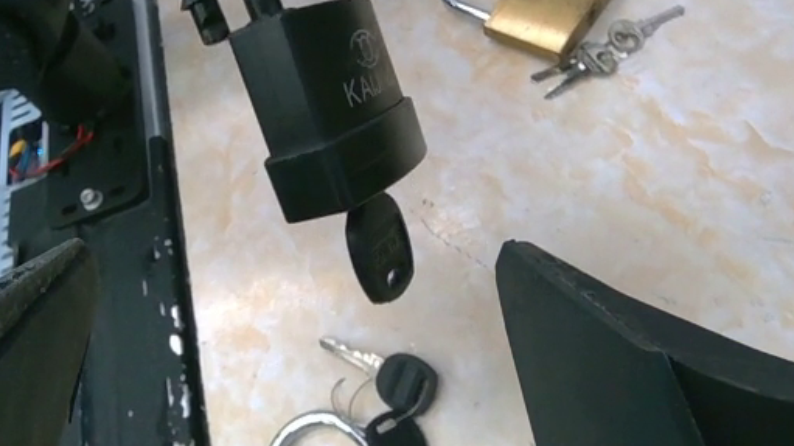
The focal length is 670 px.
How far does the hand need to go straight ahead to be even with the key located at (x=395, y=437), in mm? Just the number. 19
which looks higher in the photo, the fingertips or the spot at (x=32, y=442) the fingertips
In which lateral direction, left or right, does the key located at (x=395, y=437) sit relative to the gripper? right
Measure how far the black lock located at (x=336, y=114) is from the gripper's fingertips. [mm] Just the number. 33
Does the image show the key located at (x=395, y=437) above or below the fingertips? below
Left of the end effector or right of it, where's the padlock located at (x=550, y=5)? right
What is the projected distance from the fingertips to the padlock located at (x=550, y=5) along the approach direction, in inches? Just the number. 9.1
